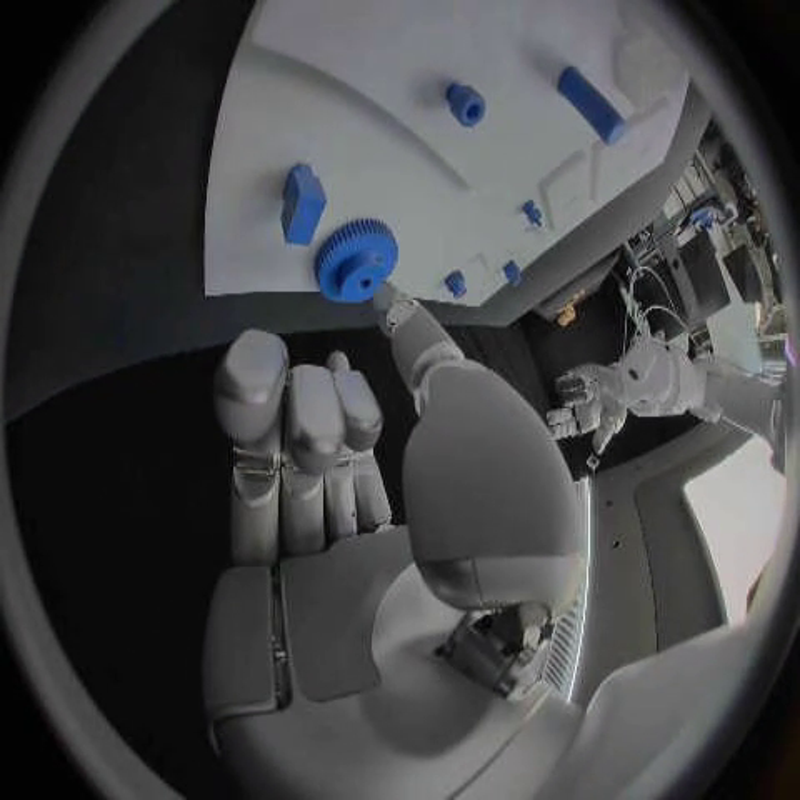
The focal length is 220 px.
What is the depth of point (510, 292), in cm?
39.9
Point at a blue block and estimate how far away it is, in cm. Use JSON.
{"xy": [304, 199], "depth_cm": 7.0}
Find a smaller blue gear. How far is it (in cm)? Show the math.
Location: (354, 262)
Endpoints: (326, 295), (385, 225)
Apparent size = sqrt((385 - 326)^2 + (295 - 225)^2) = 92 px
True size: about 5.5 cm
Depth = focal length * true size / apparent size = 220 * 5.5 / 92 = 13.2 cm
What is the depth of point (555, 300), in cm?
119.9
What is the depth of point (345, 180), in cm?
9.4
